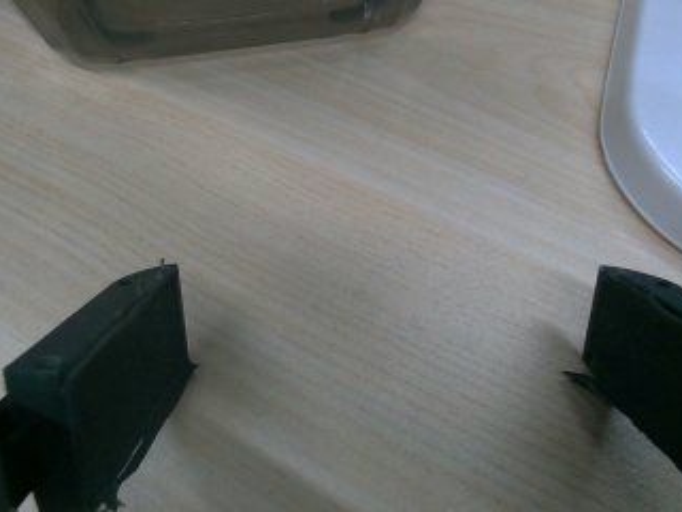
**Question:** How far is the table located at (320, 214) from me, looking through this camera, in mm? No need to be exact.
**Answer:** 118

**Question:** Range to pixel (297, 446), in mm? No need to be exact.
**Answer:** 92

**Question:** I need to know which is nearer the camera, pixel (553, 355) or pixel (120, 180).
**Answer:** pixel (553, 355)

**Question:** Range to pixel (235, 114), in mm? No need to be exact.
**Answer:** 134

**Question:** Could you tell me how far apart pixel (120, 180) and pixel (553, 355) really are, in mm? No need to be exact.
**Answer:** 115

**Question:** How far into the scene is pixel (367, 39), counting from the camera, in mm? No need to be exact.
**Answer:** 149

